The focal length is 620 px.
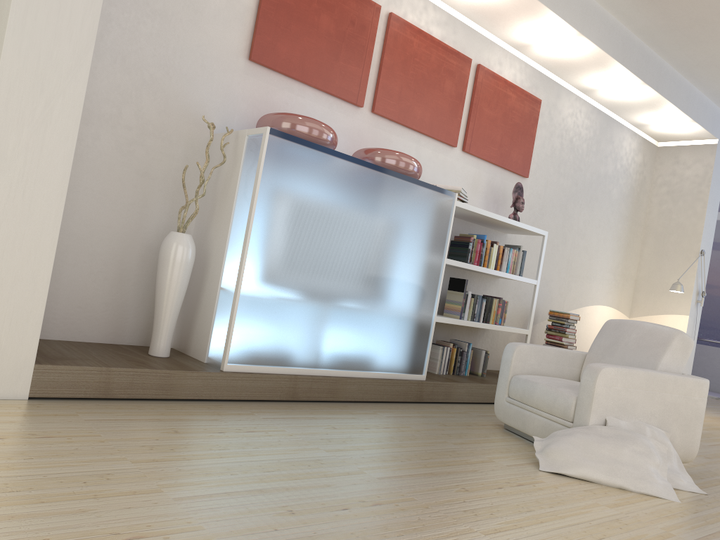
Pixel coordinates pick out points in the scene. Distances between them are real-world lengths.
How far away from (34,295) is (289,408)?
4.86 ft

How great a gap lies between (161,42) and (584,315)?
18.1ft

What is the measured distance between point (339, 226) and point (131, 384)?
60.6 inches

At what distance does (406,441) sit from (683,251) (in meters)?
5.78

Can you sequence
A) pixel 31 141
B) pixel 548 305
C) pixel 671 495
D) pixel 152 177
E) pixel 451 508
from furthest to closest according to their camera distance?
1. pixel 548 305
2. pixel 152 177
3. pixel 671 495
4. pixel 31 141
5. pixel 451 508

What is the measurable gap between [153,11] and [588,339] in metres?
5.84

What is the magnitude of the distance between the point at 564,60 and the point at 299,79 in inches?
117

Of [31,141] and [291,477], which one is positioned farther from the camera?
[31,141]

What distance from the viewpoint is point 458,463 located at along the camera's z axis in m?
3.03

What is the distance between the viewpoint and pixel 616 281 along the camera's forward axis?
765cm

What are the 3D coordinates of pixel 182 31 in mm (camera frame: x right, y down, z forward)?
(-1090, -1466, 3829)

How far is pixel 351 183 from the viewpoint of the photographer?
12.9 ft

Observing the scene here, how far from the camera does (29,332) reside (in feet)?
9.15

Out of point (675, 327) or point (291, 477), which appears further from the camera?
point (675, 327)

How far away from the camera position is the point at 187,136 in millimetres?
3915

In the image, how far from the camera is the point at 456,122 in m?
5.45

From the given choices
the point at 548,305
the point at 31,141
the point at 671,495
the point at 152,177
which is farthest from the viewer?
the point at 548,305

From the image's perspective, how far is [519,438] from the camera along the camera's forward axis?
3902mm

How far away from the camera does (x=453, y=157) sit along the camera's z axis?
5.53 m

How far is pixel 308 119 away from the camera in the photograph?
382 centimetres

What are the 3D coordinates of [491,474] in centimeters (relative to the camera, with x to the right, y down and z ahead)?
(62, 96, 293)

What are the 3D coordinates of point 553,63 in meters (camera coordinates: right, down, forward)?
(1.89, -2.03, 6.12)

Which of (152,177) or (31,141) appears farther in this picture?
(152,177)
